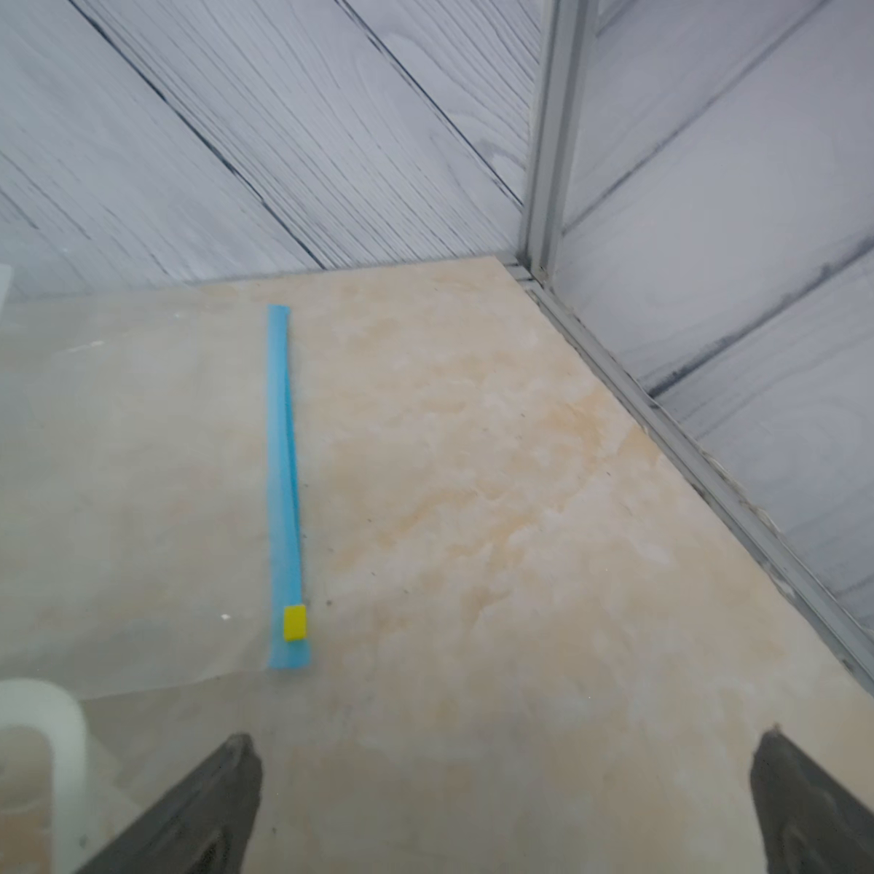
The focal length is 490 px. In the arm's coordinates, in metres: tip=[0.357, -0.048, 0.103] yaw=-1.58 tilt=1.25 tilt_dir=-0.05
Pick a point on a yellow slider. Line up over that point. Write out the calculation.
Yellow slider: at (294, 621)
Where the gripper would land: (480, 842)
Error right in the image ~ -0.078 m
Error up in the image ~ 0.065 m
Image right, in the arm's axes = (cos(yaw), sin(yaw)) = (cos(-1.58), sin(-1.58)) = (-0.009, -1.000)
Image up, in the arm's axes = (-sin(yaw), cos(yaw)) = (1.000, -0.009)
Move = error right * image right + error up * image up = -0.078 * (-0.009, -1.000) + 0.065 * (1.000, -0.009) = (0.066, 0.077) m
Goal = tip + move = (0.357, -0.048) + (0.066, 0.077) = (0.423, 0.029) m
Distance to move = sqrt(0.066**2 + 0.077**2) = 0.101 m
Already lined up (within 0.02 m)? 0.101 >= 0.02, so no
